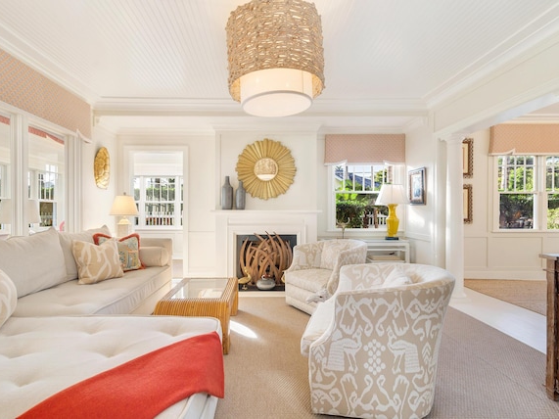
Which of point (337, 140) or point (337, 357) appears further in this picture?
point (337, 140)

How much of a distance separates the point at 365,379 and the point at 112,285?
7.14 feet

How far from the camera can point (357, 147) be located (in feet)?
16.5

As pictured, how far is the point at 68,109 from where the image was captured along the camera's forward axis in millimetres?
3463

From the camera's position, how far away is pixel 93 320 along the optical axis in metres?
1.72

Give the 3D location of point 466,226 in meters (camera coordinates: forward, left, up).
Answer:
(5.12, -3.04, -0.28)

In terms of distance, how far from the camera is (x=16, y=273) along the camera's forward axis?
2.15 metres

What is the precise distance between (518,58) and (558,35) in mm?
366

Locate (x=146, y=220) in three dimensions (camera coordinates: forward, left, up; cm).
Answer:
(669, 295, -25)

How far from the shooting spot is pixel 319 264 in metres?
3.83

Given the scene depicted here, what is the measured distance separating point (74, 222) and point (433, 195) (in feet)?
15.4

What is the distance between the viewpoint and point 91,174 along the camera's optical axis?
13.9 feet

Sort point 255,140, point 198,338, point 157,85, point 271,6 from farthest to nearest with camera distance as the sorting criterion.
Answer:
point 255,140, point 157,85, point 271,6, point 198,338

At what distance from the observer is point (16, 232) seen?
2844 millimetres

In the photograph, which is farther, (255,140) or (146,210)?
(146,210)

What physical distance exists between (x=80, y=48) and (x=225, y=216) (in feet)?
8.40

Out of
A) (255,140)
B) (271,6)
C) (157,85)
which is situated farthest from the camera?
(255,140)

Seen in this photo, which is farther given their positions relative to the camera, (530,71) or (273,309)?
(273,309)

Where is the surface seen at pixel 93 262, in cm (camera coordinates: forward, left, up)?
(276, 171, -49)

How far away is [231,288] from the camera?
2.96 m

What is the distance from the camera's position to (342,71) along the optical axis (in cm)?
328

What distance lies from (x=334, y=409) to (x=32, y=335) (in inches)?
63.9

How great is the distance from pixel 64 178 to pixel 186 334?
3.20m
